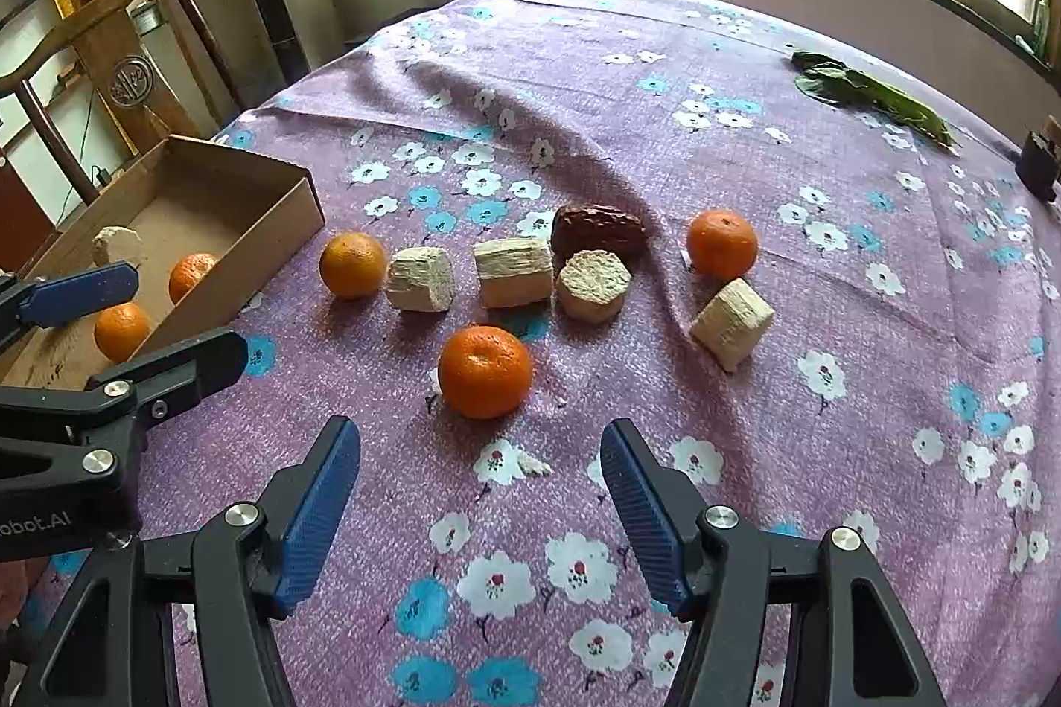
Is it wrong to say that the chunk sits left of the brown date from the camera's point of view?
A. yes
B. no

B. no

A pointer held at the brown date should indicate the chunk. Which way in the image does it aim horizontally, left or right?
A. right
B. left

B. left

